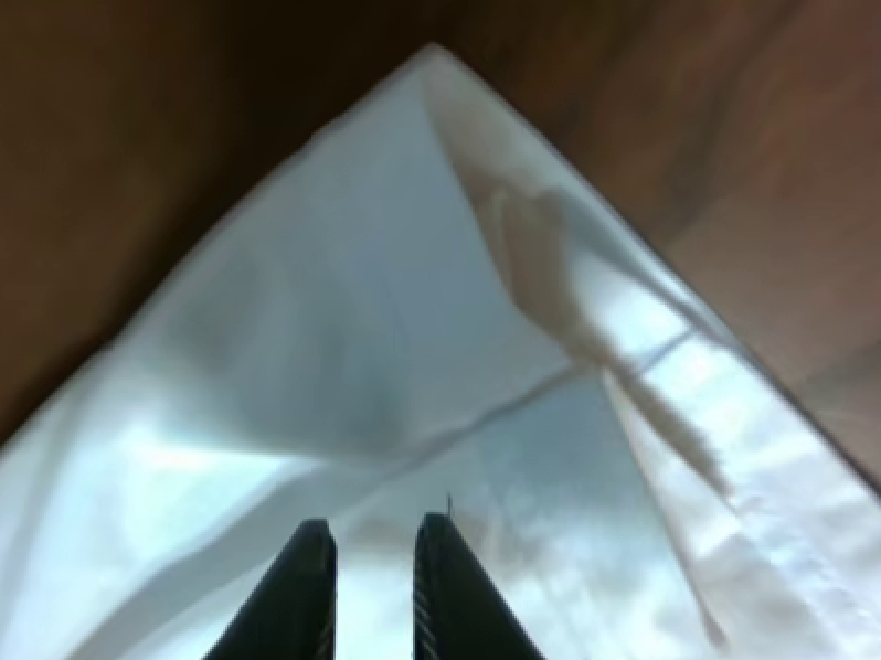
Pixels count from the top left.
In gripper coordinates, the offset from the fingertips to the white fabric near (422, 345) is 0.8 centimeters right, 1.3 centimeters up and 4.1 centimeters forward.
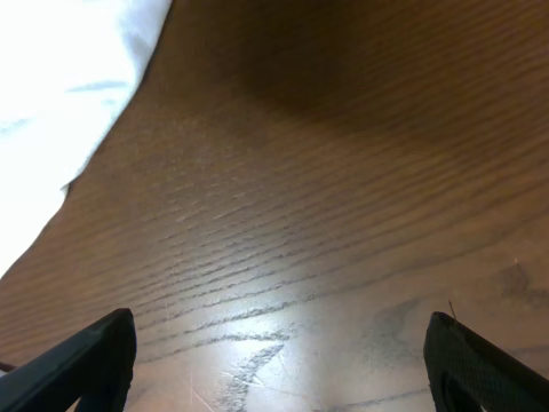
In gripper coordinates, the offset from the fingertips to the white fabric near (30, 68) is 12.5 centimeters left, 5.7 centimeters up and 12.2 centimeters forward.
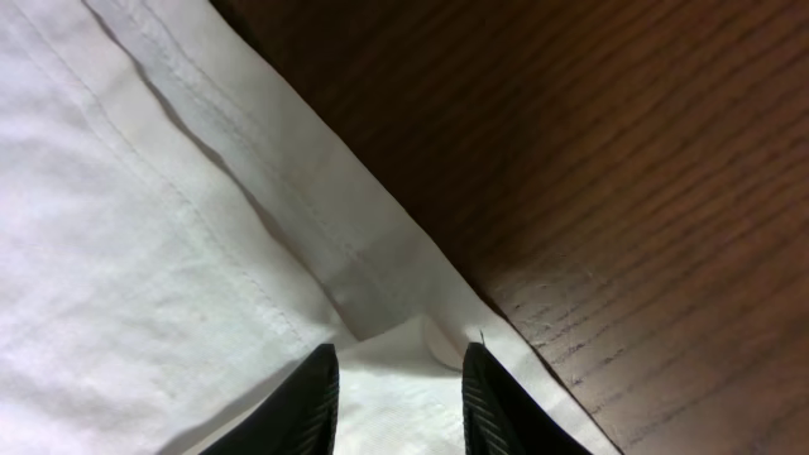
In gripper coordinates, the offset from the fingertips to the white fabric near (172, 298) is 6.5 centimeters left, 0.4 centimeters up and 2.5 centimeters forward.
